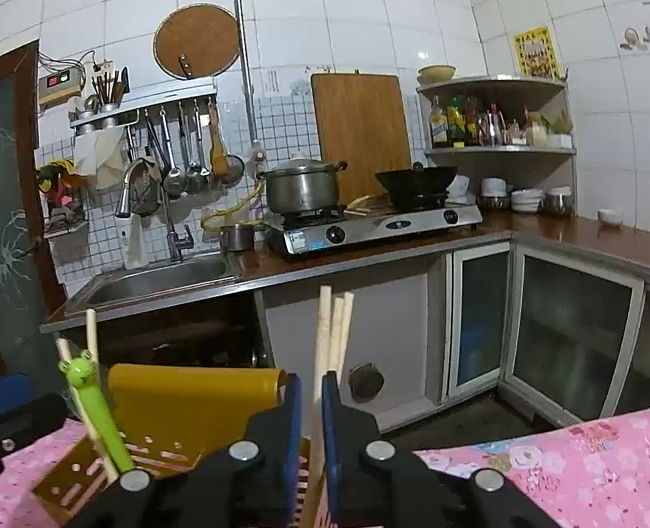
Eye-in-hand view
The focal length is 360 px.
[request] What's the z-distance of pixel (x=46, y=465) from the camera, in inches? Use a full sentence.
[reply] Pixel (x=46, y=465) lies at roughly 10.4 in from the camera.
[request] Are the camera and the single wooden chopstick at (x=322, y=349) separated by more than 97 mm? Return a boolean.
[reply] true
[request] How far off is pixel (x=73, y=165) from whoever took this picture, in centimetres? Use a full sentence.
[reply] The camera sees pixel (x=73, y=165) at a depth of 102.3 cm.
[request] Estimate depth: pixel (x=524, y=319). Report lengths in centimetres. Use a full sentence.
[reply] The distance between the lens and pixel (x=524, y=319) is 117.9 cm.
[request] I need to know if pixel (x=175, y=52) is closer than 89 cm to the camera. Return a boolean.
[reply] false
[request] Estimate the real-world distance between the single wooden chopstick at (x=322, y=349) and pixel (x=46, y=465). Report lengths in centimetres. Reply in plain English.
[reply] Straight-line distance, the single wooden chopstick at (x=322, y=349) to pixel (x=46, y=465): 39.7 cm.
